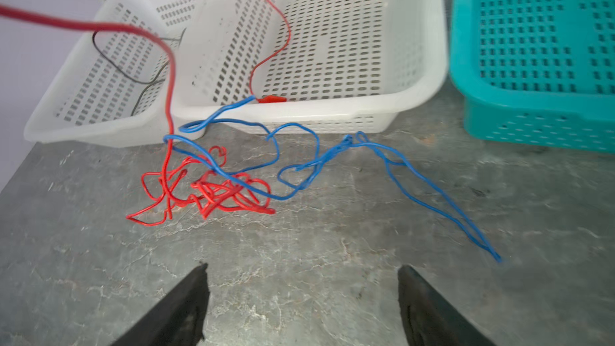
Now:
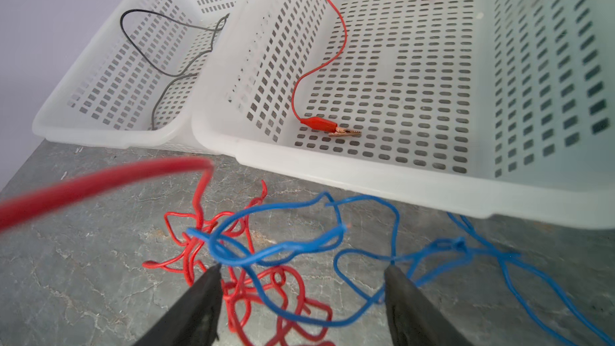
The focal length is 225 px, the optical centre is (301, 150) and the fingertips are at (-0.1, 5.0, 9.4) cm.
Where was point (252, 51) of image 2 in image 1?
[210, 47]
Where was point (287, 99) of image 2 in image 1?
[245, 85]
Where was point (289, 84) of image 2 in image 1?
[246, 73]
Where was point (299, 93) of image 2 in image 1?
[255, 80]
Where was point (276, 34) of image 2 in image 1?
[229, 33]
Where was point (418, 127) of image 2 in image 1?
[346, 91]
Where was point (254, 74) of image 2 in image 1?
[214, 65]
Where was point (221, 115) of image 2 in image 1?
[189, 96]
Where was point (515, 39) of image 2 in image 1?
[401, 18]
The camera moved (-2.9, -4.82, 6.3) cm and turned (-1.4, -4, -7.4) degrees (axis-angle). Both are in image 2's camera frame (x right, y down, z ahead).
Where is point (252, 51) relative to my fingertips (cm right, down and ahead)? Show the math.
In image 1: (210, 47)
Lens distortion: small, but non-square pixels can throw off triangulation
Estimated depth ≈ 22.6 cm
Right of the camera ≈ -5.0 cm
Down from the camera ≈ -9.2 cm
Offset = (right, down, depth) - fingertips = (-5.0, -9.2, 22.6) - (-0.1, 5.0, 9.4) = (-4.9, -14.2, 13.2) cm
If I closed now, would that point be between the fingertips? no
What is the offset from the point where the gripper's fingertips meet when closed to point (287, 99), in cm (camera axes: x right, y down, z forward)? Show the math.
In image 1: (245, 85)
Lens distortion: small, but non-square pixels can throw off triangulation
Estimated depth ≈ 26.9 cm
Right of the camera ≈ -1.7 cm
Down from the camera ≈ -5.7 cm
Offset = (right, down, depth) - fingertips = (-1.7, -5.7, 26.9) - (-0.1, 5.0, 9.4) = (-1.6, -10.7, 17.5) cm
If I closed now, would that point be between the fingertips? no
